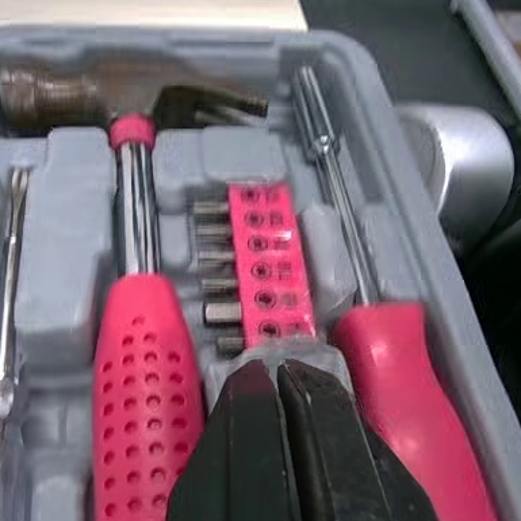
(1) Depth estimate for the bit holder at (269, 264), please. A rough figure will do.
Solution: Maybe 5 inches.
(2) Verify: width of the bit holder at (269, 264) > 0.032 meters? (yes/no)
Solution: No
